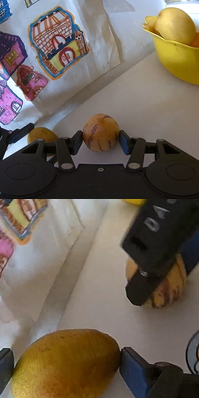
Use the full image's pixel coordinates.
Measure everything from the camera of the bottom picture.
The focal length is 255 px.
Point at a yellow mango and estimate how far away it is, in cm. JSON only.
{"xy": [64, 373], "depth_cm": 12.1}
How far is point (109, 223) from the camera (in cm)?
35.2
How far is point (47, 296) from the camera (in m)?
0.23
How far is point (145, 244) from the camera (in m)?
0.11
